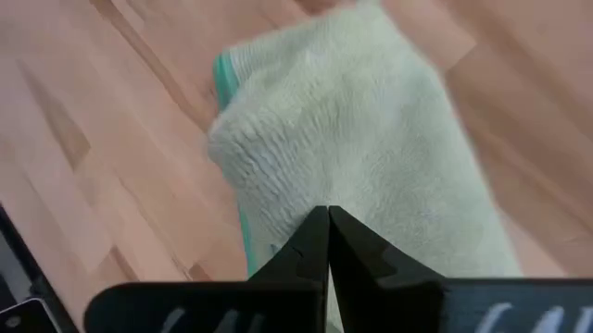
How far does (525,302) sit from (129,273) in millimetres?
260

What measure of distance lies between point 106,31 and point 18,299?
238 mm

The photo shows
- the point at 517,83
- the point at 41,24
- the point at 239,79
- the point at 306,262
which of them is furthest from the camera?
the point at 41,24

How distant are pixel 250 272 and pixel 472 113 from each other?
6.05 inches

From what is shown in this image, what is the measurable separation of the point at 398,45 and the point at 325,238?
0.363ft

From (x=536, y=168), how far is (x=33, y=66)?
36.2 cm

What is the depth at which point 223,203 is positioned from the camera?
19.4cm

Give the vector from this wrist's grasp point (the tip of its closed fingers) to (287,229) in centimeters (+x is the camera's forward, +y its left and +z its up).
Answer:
(4.1, 1.8, -1.2)

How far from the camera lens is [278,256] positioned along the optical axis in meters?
0.067

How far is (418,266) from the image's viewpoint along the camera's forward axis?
6.2 centimetres

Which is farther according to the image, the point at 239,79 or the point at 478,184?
the point at 239,79

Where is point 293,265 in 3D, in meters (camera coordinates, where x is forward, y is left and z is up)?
(0.064, 0.002, -0.021)

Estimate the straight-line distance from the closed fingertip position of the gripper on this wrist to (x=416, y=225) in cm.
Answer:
5.9

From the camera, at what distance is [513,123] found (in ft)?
0.443

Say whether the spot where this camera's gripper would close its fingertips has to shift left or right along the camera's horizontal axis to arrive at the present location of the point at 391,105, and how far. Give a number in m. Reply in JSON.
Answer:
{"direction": "right", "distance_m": 0.033}

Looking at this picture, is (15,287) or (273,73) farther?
(15,287)

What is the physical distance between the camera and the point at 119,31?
214mm

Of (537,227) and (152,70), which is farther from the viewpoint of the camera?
(152,70)

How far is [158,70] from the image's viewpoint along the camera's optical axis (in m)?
0.204

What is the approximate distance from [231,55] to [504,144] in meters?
0.148

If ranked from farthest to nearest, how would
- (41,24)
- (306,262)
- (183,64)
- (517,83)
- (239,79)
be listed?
(41,24)
(183,64)
(239,79)
(517,83)
(306,262)

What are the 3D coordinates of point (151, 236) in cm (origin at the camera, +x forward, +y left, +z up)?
(21.9, 11.1, -5.0)

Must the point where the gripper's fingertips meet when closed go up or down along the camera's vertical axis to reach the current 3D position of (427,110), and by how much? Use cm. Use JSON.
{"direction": "up", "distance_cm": 4.6}

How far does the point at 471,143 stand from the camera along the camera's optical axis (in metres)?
0.142

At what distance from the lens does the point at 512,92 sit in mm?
134

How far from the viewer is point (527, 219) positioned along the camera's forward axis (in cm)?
13.6

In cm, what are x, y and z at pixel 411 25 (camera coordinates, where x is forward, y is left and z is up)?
(14.6, -5.4, 7.0)
